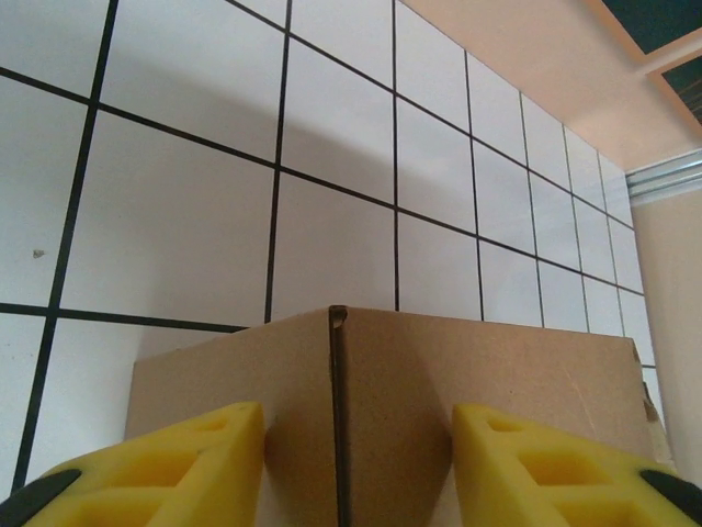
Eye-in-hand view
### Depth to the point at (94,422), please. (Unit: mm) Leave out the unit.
181

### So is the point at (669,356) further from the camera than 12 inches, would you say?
yes

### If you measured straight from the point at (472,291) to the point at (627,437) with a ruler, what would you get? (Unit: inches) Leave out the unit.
8.6

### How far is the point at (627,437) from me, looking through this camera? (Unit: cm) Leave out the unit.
14.6

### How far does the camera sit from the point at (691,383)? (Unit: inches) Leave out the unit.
23.0

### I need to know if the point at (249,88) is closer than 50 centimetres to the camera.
yes

